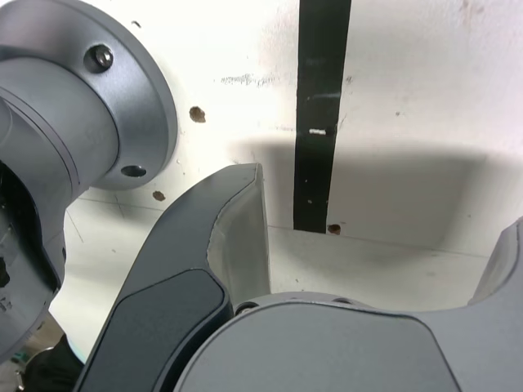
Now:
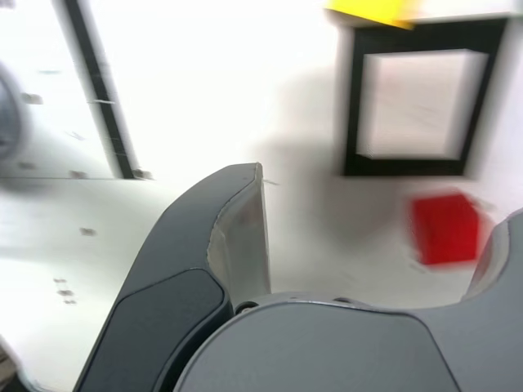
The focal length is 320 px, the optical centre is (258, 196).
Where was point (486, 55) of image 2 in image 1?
out of view
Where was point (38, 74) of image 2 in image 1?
[220, 81]
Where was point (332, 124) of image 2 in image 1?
out of view
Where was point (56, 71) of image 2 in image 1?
[252, 79]
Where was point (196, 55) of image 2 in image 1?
out of view
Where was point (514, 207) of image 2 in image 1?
out of view
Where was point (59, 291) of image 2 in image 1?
hidden
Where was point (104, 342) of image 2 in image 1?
on the gripper
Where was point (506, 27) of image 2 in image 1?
out of view
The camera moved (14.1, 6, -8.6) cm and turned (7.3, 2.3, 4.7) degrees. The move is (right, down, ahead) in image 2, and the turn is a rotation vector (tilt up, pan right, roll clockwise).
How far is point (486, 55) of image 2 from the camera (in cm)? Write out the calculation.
In image 1: out of view, so can't triangulate
Depth by eye ≈ 19.4 cm
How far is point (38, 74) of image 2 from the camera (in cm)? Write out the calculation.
In image 1: (220, 81)
Lens distortion: small
Without the rotation = (220, 81) rotated by (-7.3, -2.3, -4.7) degrees = (201, 129)
Parallax in x = 201 - 38 = 163 px
Pixels from centre = 201 - 258 = -57 px
Depth = (focal length × move right - pixels from centre × move ahead) / parallax = (320 × 14.1 - (-57) × (-8.6)) / 163 = (4512 - 490.2) / 163 = 4021.8 / 163 = 24.7 cm
